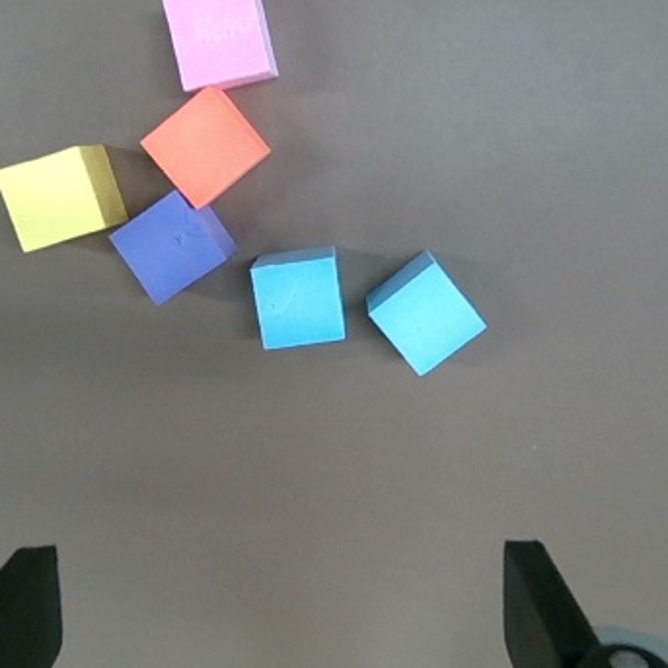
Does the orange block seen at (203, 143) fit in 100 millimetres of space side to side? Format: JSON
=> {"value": true}
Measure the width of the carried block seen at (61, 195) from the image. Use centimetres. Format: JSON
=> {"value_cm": 7.9}
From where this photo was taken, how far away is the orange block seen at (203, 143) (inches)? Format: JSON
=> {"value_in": 20.1}
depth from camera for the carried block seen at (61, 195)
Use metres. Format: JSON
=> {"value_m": 0.520}
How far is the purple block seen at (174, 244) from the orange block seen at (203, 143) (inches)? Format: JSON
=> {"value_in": 2.9}
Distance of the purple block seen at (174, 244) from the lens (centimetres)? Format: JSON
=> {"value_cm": 52.6}
